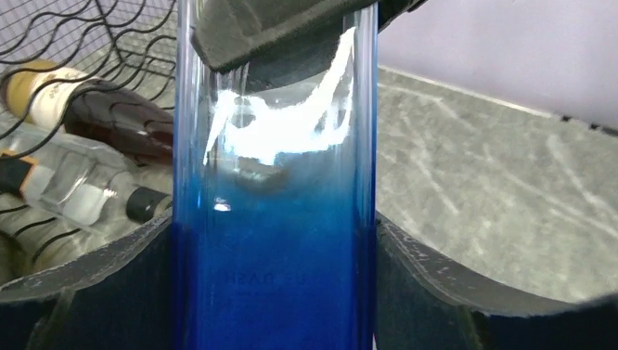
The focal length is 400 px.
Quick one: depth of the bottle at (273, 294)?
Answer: 11 cm
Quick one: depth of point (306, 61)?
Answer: 12 cm
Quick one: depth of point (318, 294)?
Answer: 11 cm
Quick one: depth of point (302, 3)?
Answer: 10 cm
